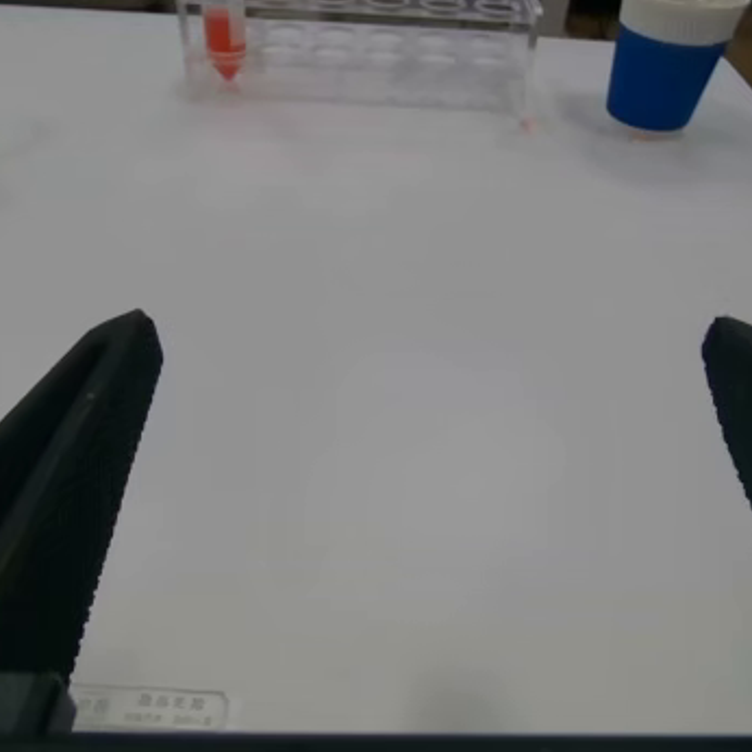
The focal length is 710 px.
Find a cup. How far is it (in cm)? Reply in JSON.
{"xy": [681, 5], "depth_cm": 42.6}
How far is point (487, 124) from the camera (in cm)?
49.8
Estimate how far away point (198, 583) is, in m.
0.239
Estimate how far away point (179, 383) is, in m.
0.304
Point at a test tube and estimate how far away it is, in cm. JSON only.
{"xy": [227, 16], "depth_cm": 46.3}
